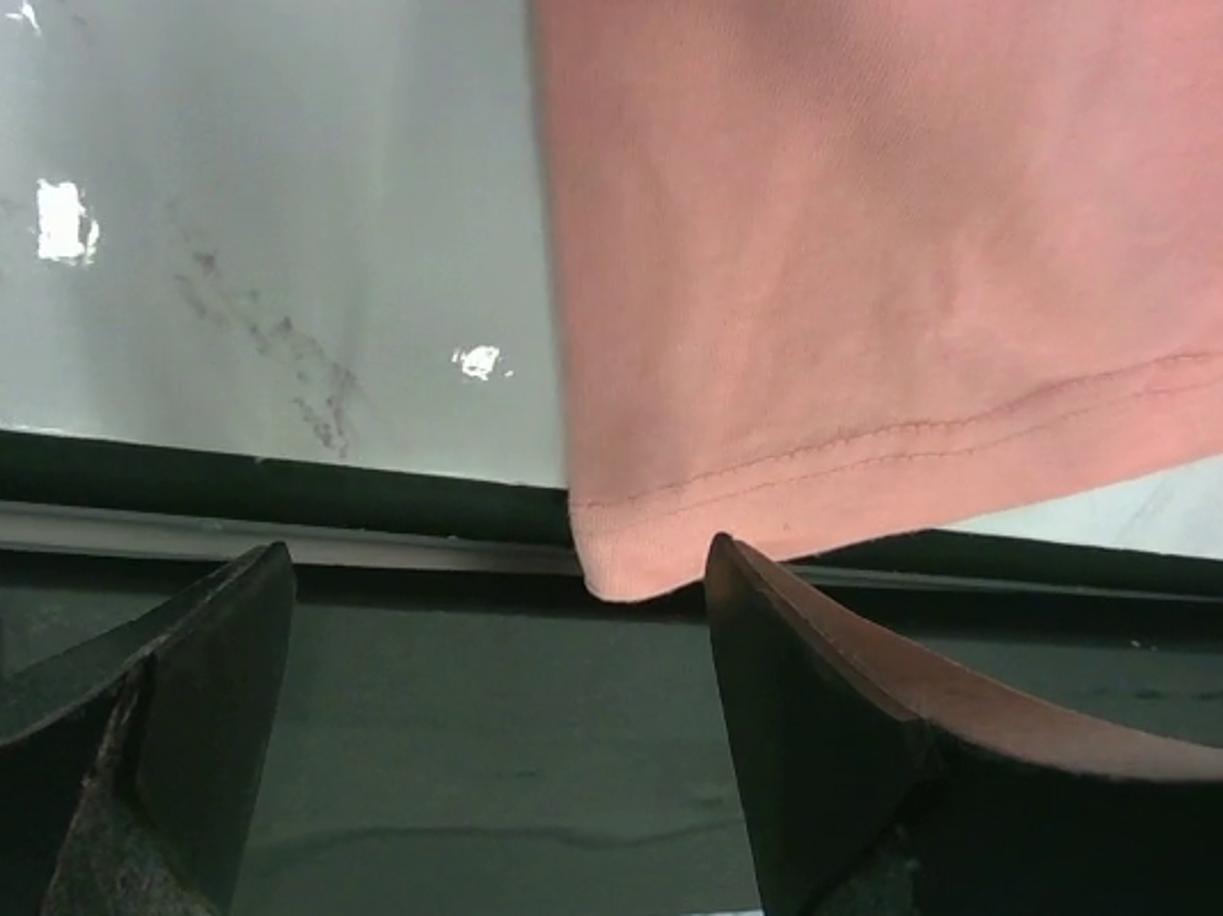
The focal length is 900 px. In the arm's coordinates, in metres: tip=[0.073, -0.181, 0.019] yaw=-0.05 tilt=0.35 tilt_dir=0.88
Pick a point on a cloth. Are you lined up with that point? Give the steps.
Cloth: at (885, 156)
Spot straight below the gripper: (474, 511)
Error right in the picture: about 0.063 m
Error up in the picture: about 0.060 m
Picture right, in the arm's axes = (cos(yaw), sin(yaw)) = (cos(-0.05), sin(-0.05)) = (0.999, -0.050)
Picture up, in the arm's axes = (-sin(yaw), cos(yaw)) = (0.050, 0.999)
Move = error right * picture right + error up * picture up = 0.063 * (0.999, -0.050) + 0.060 * (0.050, 0.999) = (0.066, 0.057) m
New position = tip + move = (0.073, -0.181) + (0.066, 0.057) = (0.139, -0.124) m
Length of the move = sqrt(0.066^2 + 0.057^2) = 0.087 m
Lined up (within 0.02 m)? 0.087 >= 0.02, so no
